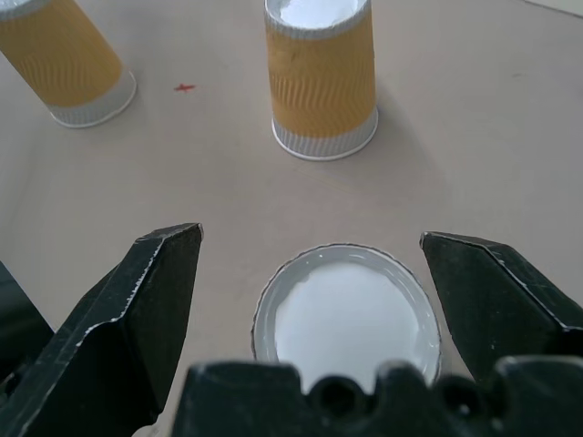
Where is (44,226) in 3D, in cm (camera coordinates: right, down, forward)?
(-15.9, 0.6, 23.3)

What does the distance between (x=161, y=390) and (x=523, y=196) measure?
0.217 meters

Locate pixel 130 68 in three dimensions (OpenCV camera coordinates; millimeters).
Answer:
(-135, -128, 308)

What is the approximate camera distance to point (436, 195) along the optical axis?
8.43 inches

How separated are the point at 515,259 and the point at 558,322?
16mm

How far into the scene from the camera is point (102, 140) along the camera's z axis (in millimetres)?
268

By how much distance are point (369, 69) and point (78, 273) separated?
20.8 cm

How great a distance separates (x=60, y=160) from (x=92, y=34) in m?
0.092

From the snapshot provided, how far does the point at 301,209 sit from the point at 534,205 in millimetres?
132

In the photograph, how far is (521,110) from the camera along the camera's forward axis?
23.7cm

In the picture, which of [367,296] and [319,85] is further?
[319,85]

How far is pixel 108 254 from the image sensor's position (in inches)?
8.62

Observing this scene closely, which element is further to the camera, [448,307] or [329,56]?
[329,56]

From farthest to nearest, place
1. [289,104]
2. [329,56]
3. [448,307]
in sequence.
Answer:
[289,104] → [329,56] → [448,307]

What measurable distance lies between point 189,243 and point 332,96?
14.1 cm

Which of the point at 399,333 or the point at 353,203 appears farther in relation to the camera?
the point at 353,203

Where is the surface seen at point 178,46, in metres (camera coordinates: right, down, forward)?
(-0.096, -0.149, 0.315)

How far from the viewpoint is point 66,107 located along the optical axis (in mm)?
266

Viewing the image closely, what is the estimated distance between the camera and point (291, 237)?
212mm

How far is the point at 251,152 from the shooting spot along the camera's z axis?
246mm

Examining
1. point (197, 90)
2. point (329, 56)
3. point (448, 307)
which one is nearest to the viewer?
point (448, 307)

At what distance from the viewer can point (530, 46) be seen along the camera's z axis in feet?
0.867

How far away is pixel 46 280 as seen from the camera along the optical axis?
214 mm
